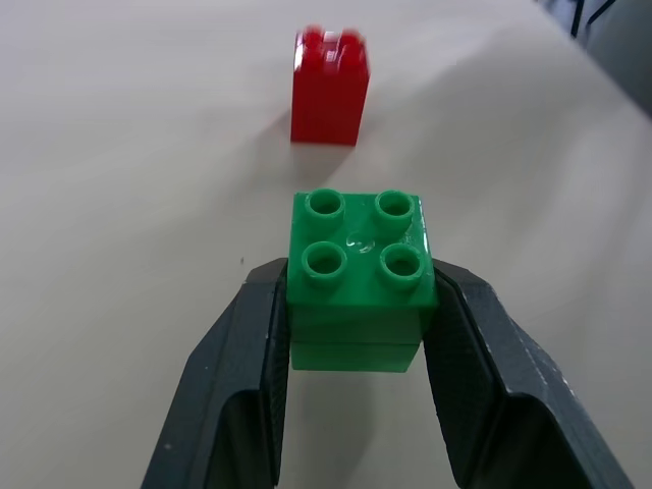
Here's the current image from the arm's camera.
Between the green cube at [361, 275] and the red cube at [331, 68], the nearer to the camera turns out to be the green cube.
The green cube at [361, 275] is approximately 2.9 centimetres in width.
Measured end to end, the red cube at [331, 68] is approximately 4.9 centimetres.
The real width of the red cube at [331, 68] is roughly 3.1 centimetres.
